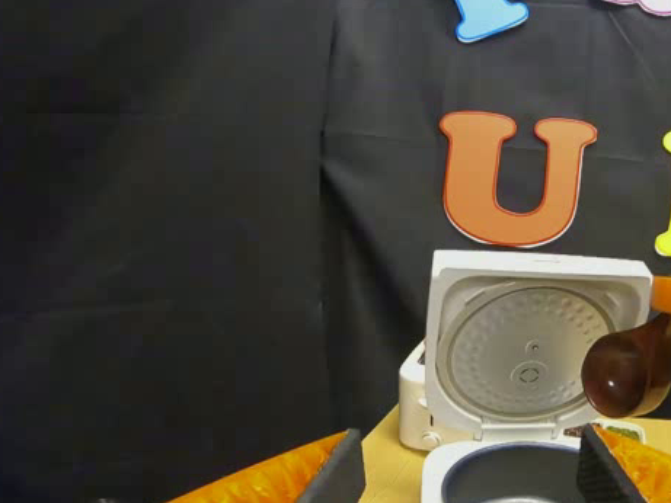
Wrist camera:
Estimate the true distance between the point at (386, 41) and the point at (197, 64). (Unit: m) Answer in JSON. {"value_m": 0.426}
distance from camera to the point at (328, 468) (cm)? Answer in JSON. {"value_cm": 12.1}
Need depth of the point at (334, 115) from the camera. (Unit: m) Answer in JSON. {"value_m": 0.968}
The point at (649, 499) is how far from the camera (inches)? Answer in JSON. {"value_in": 3.1}
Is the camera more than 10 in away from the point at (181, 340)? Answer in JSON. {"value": true}
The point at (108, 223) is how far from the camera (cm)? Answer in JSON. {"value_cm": 69.7}
